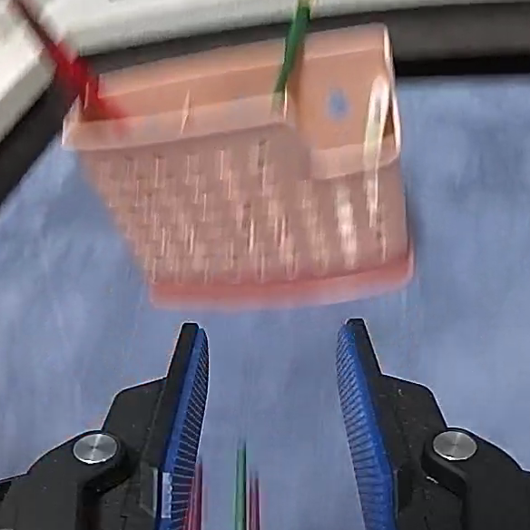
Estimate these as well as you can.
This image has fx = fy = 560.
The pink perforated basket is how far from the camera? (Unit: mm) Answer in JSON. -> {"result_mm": 314}
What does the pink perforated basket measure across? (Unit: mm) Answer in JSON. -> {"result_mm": 176}
